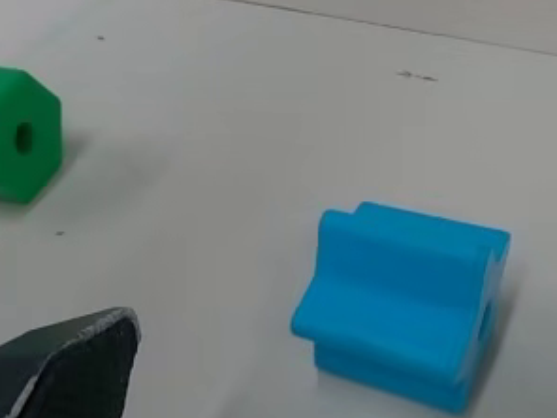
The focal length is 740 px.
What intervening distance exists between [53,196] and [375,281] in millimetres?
96

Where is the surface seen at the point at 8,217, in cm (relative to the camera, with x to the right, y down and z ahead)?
(-6.5, 0.2, 18.2)

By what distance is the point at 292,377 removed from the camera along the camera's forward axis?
5.35 inches

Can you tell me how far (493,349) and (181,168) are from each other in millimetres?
92

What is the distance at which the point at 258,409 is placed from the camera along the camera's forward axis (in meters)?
0.131

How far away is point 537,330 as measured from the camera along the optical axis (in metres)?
0.136

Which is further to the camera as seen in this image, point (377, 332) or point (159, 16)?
point (159, 16)

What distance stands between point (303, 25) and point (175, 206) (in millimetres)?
88

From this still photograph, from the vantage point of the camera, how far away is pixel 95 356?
3.39 inches

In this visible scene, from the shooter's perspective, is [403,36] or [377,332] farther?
[403,36]

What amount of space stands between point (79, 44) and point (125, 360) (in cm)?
16.8

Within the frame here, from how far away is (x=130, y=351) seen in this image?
4.04 inches

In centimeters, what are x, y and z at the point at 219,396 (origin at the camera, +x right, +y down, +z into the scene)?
(-1.1, 3.5, 13.4)

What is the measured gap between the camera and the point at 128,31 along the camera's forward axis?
0.248 m

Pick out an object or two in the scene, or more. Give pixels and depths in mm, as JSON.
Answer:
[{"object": "light blue block", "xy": [401, 304], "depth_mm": 123}]

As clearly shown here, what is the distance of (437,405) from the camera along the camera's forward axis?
0.126 meters

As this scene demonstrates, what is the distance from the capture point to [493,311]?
134mm
